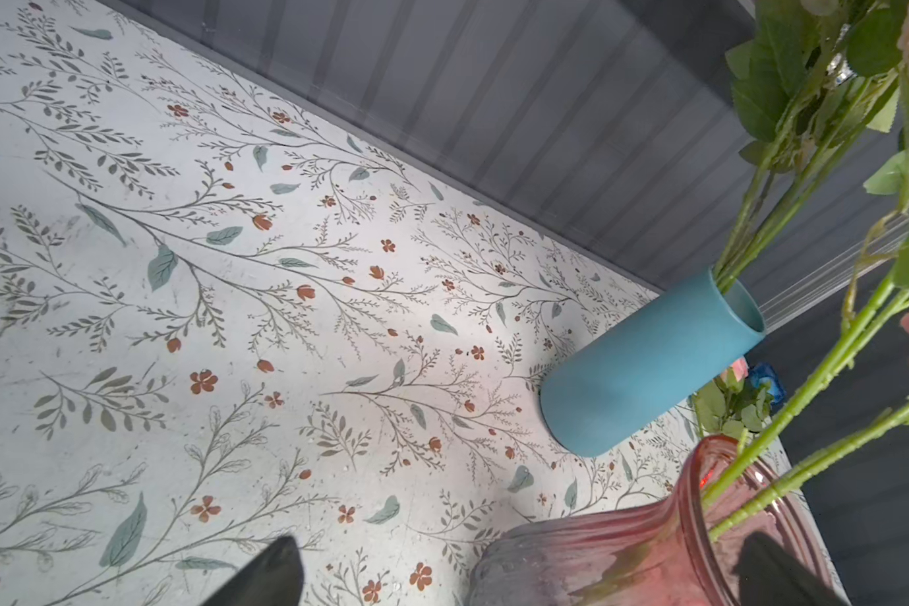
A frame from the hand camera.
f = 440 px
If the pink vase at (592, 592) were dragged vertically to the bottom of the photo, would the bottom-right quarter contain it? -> yes
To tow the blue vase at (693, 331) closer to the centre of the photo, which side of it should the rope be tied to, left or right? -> left
